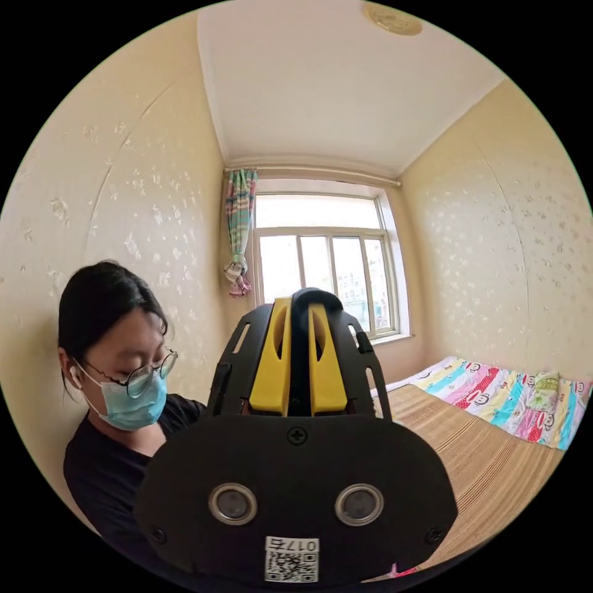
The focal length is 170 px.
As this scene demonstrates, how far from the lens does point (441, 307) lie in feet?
5.220

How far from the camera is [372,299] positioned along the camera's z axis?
2025 millimetres

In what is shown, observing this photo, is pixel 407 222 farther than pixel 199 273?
Yes

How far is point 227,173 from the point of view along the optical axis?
1.620 metres

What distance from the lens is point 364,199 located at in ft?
6.979

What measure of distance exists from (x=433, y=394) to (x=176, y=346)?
5.588 ft

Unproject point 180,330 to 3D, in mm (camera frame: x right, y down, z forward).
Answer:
(-560, 133, 726)

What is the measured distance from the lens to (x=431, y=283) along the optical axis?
172.2cm

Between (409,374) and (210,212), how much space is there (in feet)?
9.171

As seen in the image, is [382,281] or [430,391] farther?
[382,281]

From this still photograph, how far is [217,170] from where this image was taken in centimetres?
145.1

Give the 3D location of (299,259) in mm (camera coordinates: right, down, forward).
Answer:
(36, -490, 1908)

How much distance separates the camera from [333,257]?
1982mm

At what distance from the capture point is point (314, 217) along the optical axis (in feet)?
6.598

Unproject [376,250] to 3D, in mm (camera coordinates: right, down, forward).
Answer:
(1070, -702, 2100)

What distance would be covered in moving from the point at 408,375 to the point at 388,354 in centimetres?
45.8

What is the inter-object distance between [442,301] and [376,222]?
135.3 centimetres

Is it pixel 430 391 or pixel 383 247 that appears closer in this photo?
pixel 430 391

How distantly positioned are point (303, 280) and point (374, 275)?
941 mm

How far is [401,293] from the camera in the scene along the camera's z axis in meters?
1.952

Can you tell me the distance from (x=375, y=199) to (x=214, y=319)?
2561 millimetres
